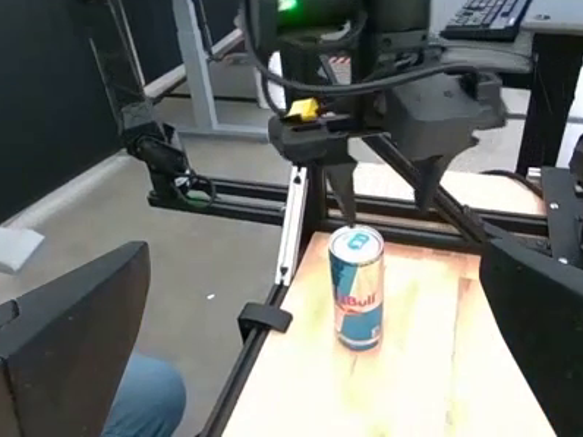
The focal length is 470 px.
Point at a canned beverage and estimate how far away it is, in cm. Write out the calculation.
Position in the image: (356, 244)
Endpoints: (333, 288), (383, 288)
Span in pixels = 383 - 333 = 50 px
True span ≈ 4.9 cm
Depth = focal length * true span / span in pixels = 470 * 4.9 / 50 = 46.1 cm
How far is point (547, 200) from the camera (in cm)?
64.1
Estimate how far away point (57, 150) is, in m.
2.383
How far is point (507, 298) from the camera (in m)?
0.096
